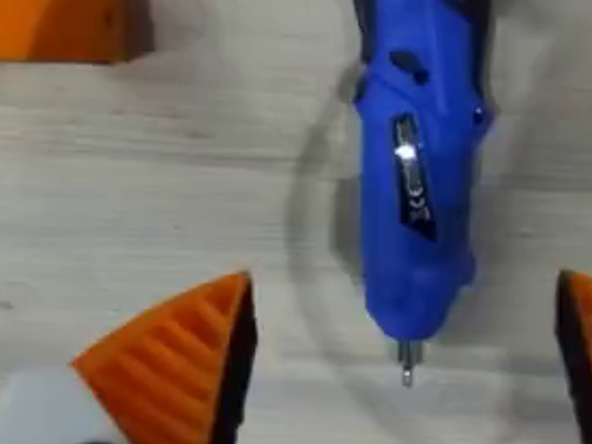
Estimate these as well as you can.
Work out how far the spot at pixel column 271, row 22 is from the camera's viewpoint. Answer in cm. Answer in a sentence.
The depth is 35.0 cm.
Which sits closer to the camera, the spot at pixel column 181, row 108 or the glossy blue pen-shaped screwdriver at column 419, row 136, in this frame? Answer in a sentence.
The closer one is the glossy blue pen-shaped screwdriver at column 419, row 136.
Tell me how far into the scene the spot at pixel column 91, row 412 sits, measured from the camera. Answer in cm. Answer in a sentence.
It's about 13.2 cm away.
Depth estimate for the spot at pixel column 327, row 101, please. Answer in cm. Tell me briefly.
Somewhere near 35.1 cm.
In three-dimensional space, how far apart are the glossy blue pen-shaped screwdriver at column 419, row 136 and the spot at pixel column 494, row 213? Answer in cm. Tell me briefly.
roughly 6.6 cm
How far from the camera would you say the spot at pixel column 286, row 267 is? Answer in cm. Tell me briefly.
Looks like 36.9 cm.
